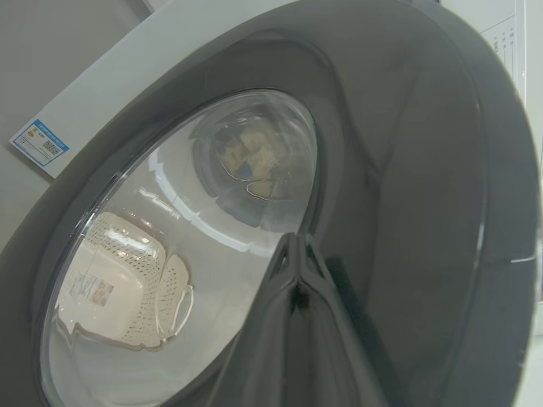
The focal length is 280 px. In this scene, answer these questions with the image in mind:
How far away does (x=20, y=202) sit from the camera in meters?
0.58

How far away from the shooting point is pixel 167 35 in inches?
13.85

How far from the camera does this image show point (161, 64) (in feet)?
1.21

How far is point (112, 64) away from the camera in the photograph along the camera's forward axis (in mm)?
385

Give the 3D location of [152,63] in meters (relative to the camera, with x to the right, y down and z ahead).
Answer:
(-0.158, -0.186, 0.372)

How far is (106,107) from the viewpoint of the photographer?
0.42m

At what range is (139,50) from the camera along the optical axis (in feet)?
1.20

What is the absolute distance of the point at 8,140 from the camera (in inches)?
21.68

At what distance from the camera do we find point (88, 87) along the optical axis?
0.41 m

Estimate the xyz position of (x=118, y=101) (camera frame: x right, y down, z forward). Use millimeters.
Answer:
(-220, -147, 410)

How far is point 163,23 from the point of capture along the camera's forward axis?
34.7cm
